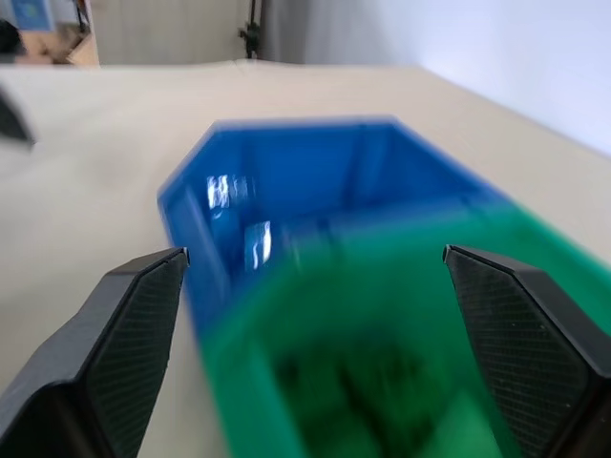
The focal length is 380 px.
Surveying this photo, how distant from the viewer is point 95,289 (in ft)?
0.23

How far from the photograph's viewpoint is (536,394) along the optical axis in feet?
0.22

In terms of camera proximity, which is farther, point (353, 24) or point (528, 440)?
point (353, 24)

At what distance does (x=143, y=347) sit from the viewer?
0.238ft

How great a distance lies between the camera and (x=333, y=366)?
0.548 feet

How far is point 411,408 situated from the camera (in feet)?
0.52

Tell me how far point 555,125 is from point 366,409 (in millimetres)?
617

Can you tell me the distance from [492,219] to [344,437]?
12.2 cm

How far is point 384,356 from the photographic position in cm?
17.3

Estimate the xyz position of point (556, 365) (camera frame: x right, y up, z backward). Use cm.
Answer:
(4.2, -2.3, -6.2)

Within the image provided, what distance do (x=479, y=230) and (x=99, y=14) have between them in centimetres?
115.2

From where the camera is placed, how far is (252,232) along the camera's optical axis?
0.830 ft

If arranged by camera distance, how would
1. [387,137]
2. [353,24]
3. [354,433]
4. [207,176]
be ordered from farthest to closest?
[353,24]
[387,137]
[207,176]
[354,433]

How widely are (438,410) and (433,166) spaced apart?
154 millimetres

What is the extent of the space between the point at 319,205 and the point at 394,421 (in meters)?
0.17

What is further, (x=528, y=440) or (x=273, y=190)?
(x=273, y=190)

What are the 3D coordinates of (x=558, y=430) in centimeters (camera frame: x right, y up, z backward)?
(4.2, -3.4, -6.1)

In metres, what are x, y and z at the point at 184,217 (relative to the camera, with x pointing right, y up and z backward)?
(-0.067, 0.006, -0.221)

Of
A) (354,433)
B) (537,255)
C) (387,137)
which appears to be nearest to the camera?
(354,433)

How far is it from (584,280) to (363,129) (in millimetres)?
164

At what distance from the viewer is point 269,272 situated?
145 millimetres

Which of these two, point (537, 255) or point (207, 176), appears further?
point (207, 176)

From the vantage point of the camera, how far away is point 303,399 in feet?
0.51
